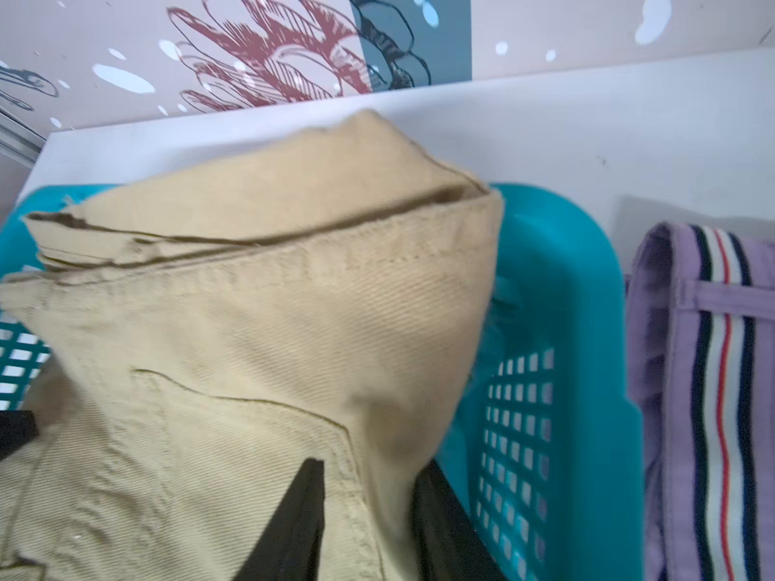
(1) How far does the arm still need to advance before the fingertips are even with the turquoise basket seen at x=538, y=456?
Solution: approx. 0.019 metres
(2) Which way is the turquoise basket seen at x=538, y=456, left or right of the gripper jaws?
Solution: right
